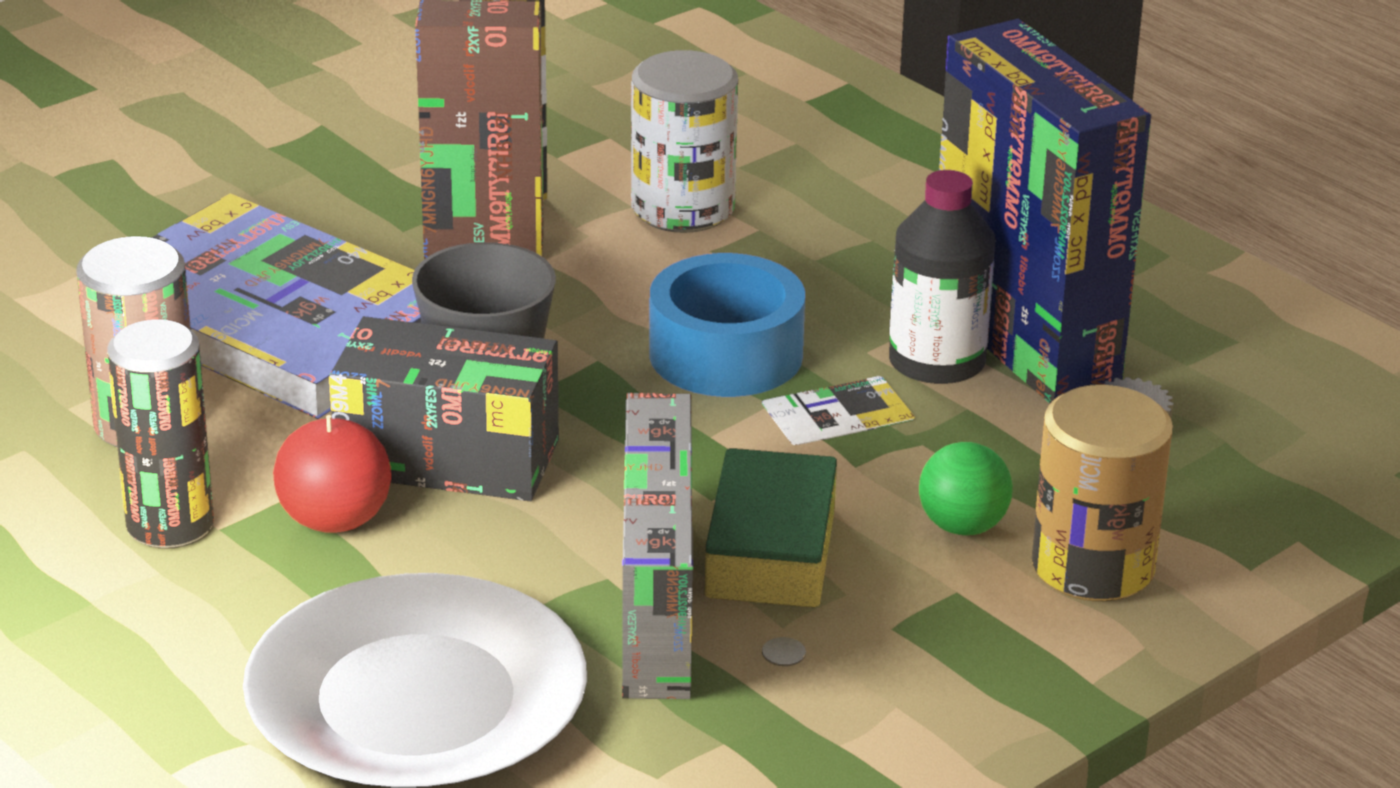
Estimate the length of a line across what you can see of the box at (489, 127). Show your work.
Actual size ~ 8.2 cm
Edge pixels: (419, 129), (541, 127)
Apparent size = sqrt((541 - 419)**2 + (129 - 127)**2) = 122 px
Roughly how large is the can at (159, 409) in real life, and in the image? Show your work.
Actual size ~ 14.0 cm
Edge pixels: (150, 320), (173, 547)
Apparent size = sqrt((173 - 150)**2 + (547 - 320)**2) = 228 px
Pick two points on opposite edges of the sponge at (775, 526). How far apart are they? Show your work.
Actual size ~ 7.1 cm
Edge pixels: (711, 521), (830, 532)
Apparent size = sqrt((830 - 711)**2 + (532 - 521)**2) = 120 px
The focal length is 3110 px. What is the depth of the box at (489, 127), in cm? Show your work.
Distance = focal length * actual size / apparent size = 3110 * 8.2 / 122 = 209.0 cm
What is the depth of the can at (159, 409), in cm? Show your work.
Distance = focal length * actual size / apparent size = 3110 * 14.0 / 228 = 191.0 cm
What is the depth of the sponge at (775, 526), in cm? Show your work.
Distance = focal length * actual size / apparent size = 3110 * 7.1 / 120 = 184.0 cm
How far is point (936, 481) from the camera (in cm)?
186.3
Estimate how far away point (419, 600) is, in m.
1.808
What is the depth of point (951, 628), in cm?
181.4
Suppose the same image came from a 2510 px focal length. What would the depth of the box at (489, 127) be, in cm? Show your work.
Distance = focal length * actual size / apparent size = 2510 * 8.2 / 122 = 168.7 cm
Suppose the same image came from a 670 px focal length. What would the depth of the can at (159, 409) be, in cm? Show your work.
Distance = focal length * actual size / apparent size = 670 * 14.0 / 228 = 41.1 cm
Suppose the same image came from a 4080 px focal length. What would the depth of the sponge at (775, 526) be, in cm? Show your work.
Distance = focal length * actual size / apparent size = 4080 * 7.1 / 120 = 241.4 cm
